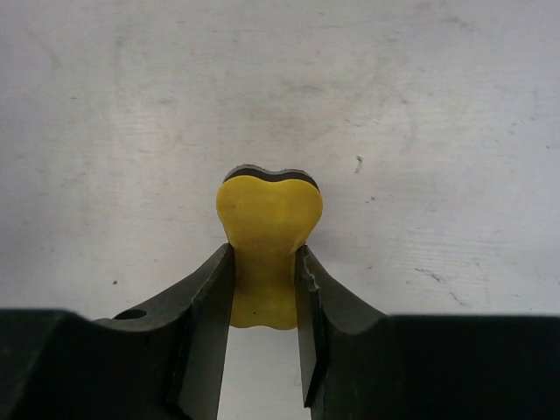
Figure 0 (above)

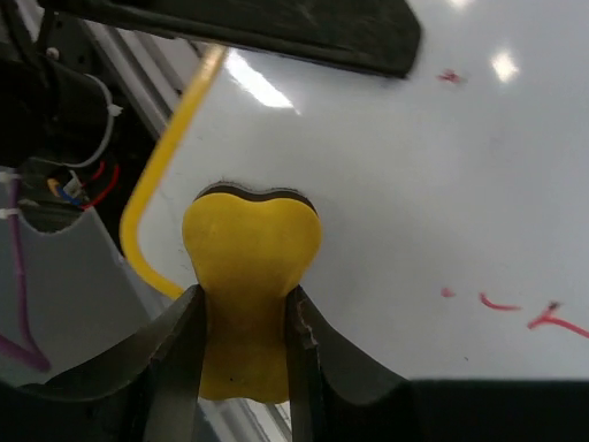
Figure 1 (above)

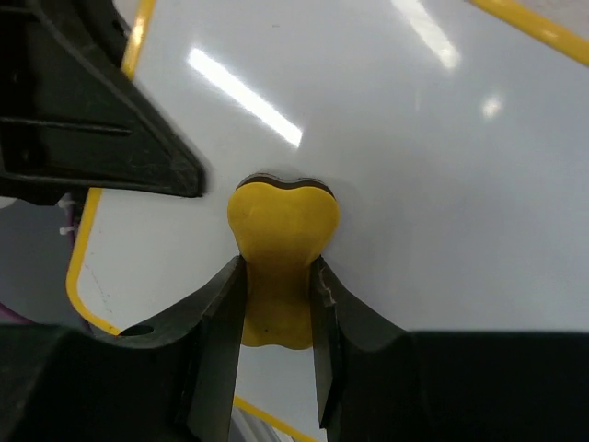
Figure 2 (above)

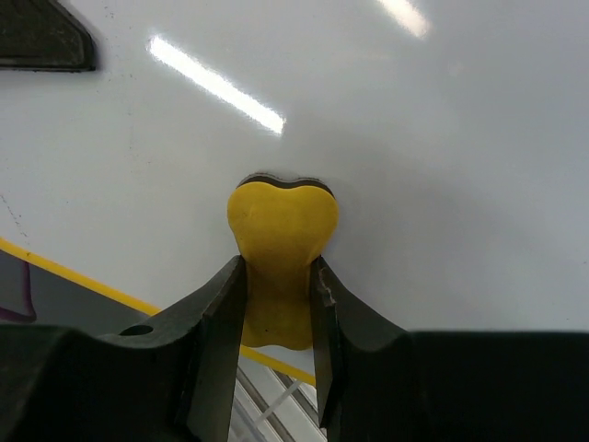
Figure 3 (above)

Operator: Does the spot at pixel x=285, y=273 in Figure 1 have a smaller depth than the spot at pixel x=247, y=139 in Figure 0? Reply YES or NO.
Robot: YES
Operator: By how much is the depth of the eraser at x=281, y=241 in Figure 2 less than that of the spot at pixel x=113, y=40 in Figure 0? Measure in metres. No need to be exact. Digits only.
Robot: 0.11
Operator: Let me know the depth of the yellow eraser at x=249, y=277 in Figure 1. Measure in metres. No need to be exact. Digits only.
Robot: 0.13
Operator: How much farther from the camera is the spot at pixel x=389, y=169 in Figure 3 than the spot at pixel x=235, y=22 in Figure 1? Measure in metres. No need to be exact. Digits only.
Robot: 0.03
